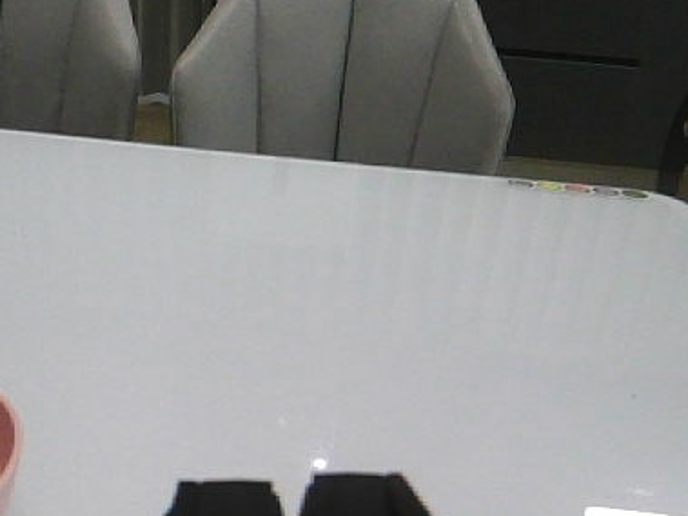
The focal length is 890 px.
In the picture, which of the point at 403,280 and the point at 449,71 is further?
the point at 449,71

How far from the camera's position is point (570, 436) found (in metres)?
0.501

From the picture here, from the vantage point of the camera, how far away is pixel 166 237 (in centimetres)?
69.5

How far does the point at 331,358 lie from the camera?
0.546 m

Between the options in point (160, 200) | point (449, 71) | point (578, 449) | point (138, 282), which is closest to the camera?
point (578, 449)

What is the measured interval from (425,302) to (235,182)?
0.271 metres

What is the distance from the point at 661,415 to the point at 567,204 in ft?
1.258

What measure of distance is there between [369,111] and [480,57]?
177 mm

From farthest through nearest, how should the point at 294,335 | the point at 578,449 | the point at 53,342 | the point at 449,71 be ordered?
1. the point at 449,71
2. the point at 294,335
3. the point at 53,342
4. the point at 578,449

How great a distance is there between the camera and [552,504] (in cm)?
44.1

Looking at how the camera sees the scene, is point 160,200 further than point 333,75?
No

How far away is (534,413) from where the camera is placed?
0.519m

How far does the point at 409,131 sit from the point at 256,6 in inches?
11.17

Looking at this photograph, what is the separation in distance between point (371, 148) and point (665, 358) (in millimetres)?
790

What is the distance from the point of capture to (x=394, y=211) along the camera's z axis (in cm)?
81.3

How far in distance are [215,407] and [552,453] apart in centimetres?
18.2

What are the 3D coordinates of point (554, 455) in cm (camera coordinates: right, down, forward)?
(11.1, 10.5, 48.1)

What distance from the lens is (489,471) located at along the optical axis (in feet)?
1.505

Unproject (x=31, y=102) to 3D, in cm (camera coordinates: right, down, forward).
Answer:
(-48.1, -23.9, 136.0)

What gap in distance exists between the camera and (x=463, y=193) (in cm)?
88.5

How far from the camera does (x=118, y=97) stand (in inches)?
49.93

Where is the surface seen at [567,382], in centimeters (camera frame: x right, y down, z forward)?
(13.6, 7.6, 55.9)

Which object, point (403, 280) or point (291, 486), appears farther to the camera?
point (403, 280)
